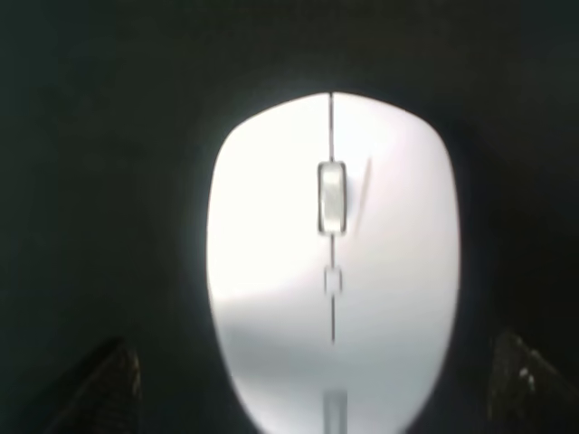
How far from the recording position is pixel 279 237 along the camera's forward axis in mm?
123

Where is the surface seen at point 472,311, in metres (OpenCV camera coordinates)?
(0.052, 0.027, 0.156)

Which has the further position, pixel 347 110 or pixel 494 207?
pixel 494 207

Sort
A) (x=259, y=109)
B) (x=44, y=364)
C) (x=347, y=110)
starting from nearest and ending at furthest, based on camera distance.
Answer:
(x=347, y=110)
(x=259, y=109)
(x=44, y=364)

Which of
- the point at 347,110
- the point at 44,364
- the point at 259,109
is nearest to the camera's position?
the point at 347,110

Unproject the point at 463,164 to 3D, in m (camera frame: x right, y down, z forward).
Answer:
(0.046, -0.013, 0.145)

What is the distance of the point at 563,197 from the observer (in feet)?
0.480

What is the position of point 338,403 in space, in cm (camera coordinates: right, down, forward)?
(1.2, 4.4, 12.9)

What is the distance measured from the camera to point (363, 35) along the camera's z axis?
0.136 metres

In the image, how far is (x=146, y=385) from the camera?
0.165m

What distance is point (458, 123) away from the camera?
14.2cm

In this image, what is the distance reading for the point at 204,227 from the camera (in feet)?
0.495

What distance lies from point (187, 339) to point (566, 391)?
0.345 ft

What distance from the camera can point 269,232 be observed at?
4.85 inches

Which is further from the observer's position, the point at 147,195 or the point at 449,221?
the point at 147,195

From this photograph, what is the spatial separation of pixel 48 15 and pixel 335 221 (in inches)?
3.41

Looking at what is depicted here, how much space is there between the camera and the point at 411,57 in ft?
0.452

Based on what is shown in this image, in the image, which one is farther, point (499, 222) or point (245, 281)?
point (499, 222)

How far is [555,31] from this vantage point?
0.134m

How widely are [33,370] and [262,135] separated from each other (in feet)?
0.342

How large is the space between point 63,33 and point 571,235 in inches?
5.54

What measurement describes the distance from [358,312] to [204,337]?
0.056 m
